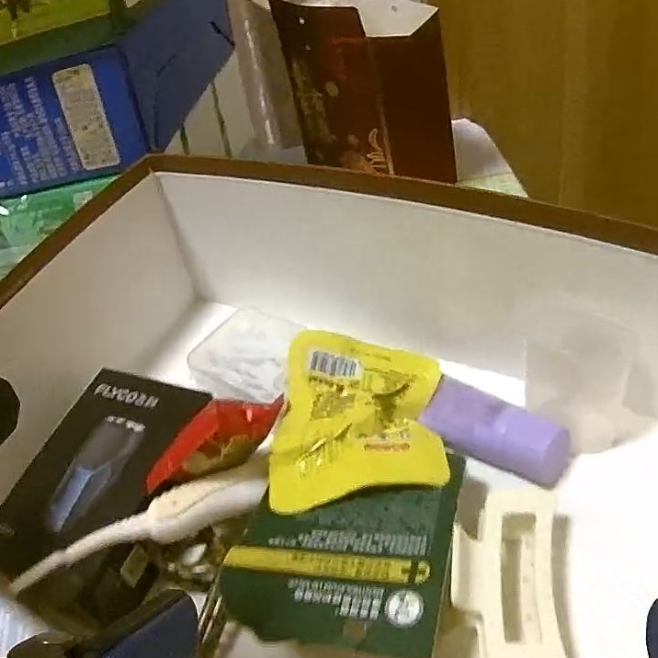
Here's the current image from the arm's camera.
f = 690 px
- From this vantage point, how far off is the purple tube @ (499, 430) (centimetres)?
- The camera is 33.4 cm from the purple tube @ (499, 430).
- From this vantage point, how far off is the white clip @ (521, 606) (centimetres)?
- The camera is 27.5 cm from the white clip @ (521, 606).
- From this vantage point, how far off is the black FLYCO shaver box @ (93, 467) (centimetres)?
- The camera is 31.3 cm from the black FLYCO shaver box @ (93, 467).
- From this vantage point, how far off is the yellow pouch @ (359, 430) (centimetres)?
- The camera is 32.3 cm from the yellow pouch @ (359, 430).
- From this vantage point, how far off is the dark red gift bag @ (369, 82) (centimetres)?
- The camera is 41.3 cm from the dark red gift bag @ (369, 82).
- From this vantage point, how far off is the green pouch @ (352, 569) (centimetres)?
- The camera is 27.4 cm from the green pouch @ (352, 569).
